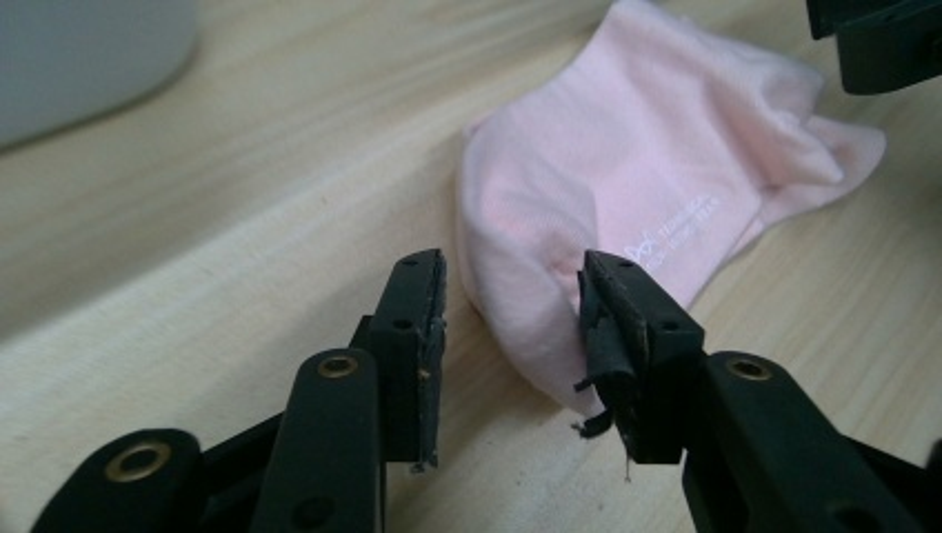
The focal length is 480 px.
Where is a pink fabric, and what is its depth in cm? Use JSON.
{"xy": [669, 149], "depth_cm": 16.5}
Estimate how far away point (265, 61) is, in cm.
14.1
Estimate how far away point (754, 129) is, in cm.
16.2
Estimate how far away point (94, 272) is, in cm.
10.6
